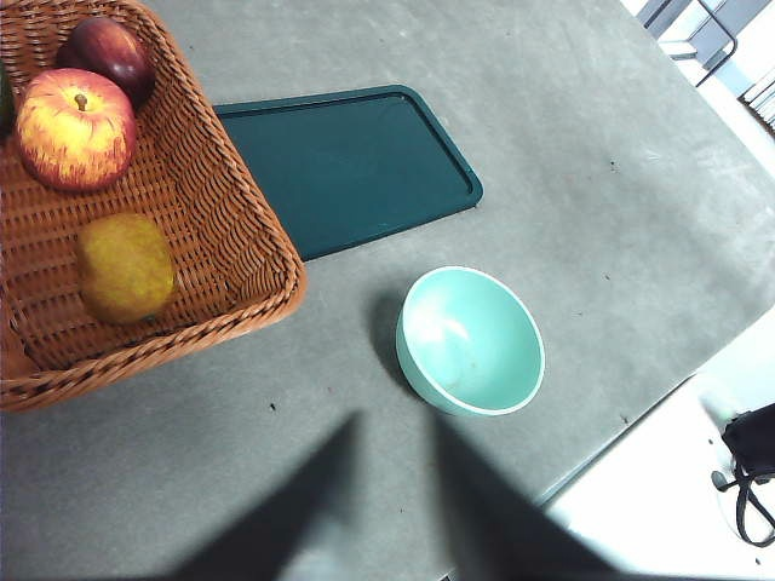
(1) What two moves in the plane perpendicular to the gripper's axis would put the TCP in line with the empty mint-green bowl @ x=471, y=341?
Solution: 62 millimetres right, 133 millimetres down
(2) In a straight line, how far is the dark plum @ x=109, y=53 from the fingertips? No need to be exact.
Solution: 375 millimetres
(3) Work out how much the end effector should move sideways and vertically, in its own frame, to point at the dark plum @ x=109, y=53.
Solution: 198 millimetres left, 91 millimetres up
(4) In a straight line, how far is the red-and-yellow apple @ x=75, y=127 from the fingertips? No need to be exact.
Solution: 315 millimetres
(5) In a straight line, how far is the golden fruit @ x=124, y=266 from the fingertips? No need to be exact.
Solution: 261 millimetres
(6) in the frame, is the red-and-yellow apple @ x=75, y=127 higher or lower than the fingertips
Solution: higher
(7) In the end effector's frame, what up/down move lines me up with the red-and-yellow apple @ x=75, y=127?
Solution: 47 millimetres up
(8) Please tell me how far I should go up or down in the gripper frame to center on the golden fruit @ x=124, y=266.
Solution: 29 millimetres down
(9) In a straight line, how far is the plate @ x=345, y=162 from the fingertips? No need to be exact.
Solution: 424 millimetres
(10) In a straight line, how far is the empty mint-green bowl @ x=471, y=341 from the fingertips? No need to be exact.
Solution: 350 millimetres
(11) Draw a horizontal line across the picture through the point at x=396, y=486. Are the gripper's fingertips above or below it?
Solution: above
